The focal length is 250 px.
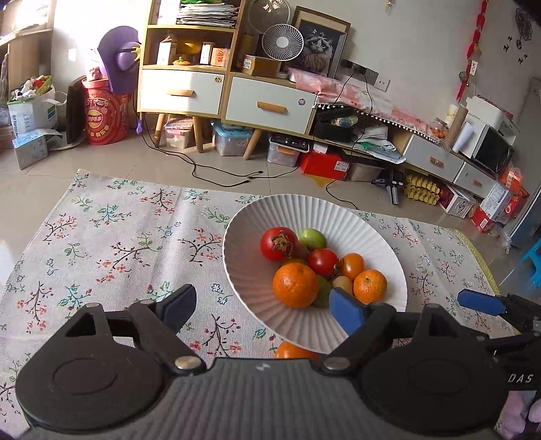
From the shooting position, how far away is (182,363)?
59mm

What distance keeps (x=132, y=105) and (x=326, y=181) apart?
1.062m

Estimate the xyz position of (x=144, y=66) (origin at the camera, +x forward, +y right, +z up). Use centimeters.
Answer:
(79.0, -48.6, 67.8)

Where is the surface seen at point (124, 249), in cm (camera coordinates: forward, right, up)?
(25.1, -15.4, -2.0)

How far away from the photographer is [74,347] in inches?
2.12

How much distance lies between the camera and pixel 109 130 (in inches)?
39.24

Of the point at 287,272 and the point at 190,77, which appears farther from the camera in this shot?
the point at 190,77

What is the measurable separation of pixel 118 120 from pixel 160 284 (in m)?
1.151

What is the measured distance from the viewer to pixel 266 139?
1154 millimetres

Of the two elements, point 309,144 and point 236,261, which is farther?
point 309,144

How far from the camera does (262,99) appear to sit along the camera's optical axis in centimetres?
94.0

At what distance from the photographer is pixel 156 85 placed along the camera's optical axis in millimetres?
861

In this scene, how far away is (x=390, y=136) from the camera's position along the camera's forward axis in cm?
116.7

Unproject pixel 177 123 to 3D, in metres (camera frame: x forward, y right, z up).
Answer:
(1.046, -0.393, 0.499)

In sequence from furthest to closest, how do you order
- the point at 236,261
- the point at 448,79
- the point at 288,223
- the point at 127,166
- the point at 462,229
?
the point at 462,229 > the point at 448,79 > the point at 127,166 > the point at 288,223 > the point at 236,261

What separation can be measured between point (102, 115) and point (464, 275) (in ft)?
4.664

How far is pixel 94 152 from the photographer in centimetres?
96.6

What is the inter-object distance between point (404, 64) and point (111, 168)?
1588mm

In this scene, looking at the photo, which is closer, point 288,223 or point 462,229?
point 288,223

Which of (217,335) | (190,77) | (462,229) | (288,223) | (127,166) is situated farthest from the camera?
(462,229)

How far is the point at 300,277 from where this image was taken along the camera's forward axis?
215 mm

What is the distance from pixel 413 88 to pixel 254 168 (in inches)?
42.07

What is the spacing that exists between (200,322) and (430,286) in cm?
32.3
